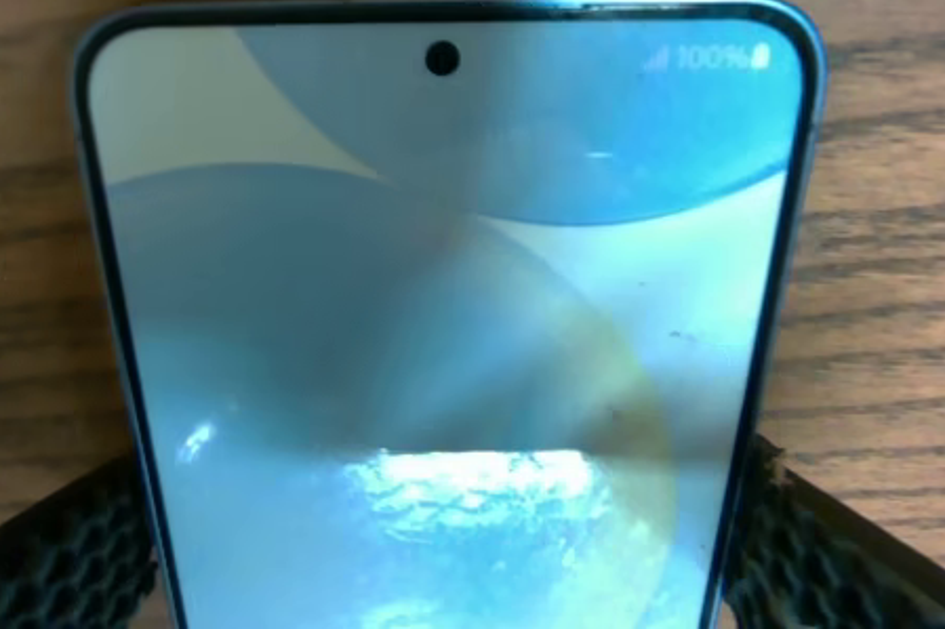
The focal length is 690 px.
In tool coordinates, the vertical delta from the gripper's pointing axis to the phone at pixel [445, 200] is 1.8 inches up.
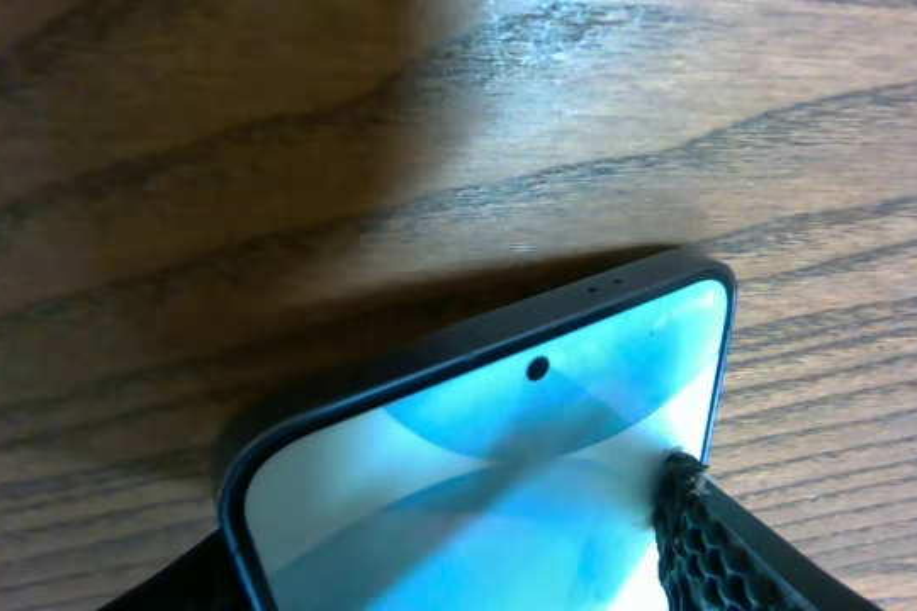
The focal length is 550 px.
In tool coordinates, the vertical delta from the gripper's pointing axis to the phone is 0.5 inches up.
